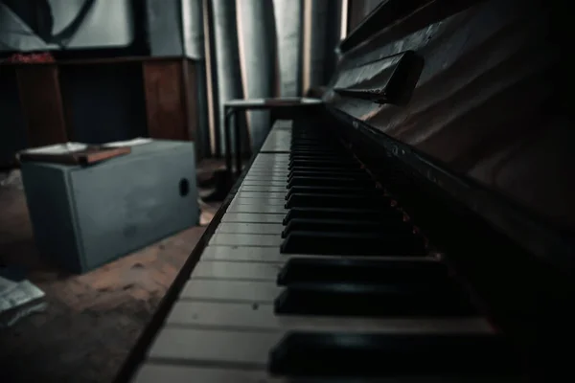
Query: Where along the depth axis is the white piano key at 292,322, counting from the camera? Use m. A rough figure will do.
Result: 0.22 meters.
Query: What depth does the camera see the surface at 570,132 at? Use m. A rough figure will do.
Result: 0.21 meters.
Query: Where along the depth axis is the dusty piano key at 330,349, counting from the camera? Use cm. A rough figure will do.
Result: 21 centimeters.
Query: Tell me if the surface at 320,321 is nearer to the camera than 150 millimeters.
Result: No.
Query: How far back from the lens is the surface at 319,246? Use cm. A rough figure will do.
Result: 26 centimeters.
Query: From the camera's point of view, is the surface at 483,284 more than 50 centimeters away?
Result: No.
